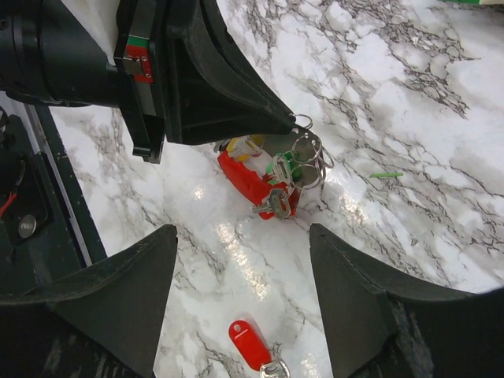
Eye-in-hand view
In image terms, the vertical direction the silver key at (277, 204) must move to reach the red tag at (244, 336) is down.
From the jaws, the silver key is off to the right as seen in the photo.
